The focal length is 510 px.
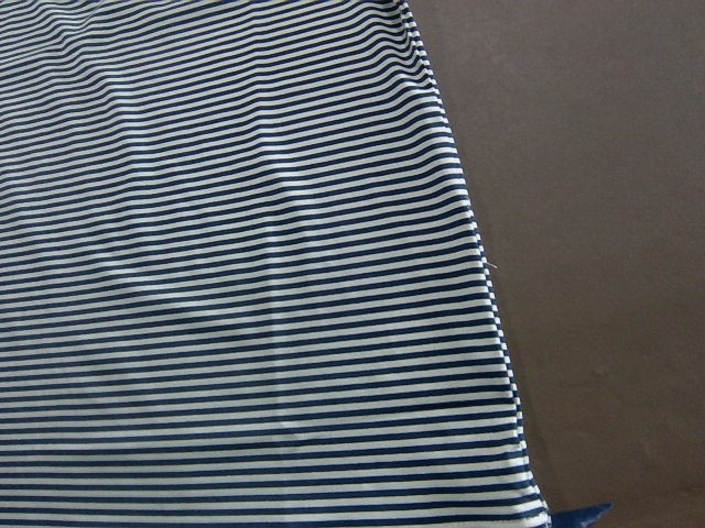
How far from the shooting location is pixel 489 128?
278 mm

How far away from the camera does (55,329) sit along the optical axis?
0.310 meters

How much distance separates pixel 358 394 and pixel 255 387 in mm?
57

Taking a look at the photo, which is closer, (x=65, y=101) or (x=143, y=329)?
(x=143, y=329)

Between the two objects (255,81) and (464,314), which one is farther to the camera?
(255,81)

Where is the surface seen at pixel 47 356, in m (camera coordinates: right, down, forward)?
(-0.184, 0.057, 0.307)

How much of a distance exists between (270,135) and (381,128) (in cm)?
6.8

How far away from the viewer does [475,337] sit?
247 millimetres

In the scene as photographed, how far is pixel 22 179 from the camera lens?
35.0cm

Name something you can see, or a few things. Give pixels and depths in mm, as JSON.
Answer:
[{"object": "shirt", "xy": [241, 276], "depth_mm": 290}]

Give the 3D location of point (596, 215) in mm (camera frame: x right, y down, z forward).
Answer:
(120, -24, 253)

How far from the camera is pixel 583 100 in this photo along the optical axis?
269 millimetres

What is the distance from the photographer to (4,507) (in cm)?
28.7

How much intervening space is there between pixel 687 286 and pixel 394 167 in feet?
0.506

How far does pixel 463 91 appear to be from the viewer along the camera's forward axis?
0.288 m

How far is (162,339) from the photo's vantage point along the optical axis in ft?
0.955

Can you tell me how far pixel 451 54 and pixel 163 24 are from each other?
0.664ft

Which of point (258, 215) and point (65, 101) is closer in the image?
point (258, 215)
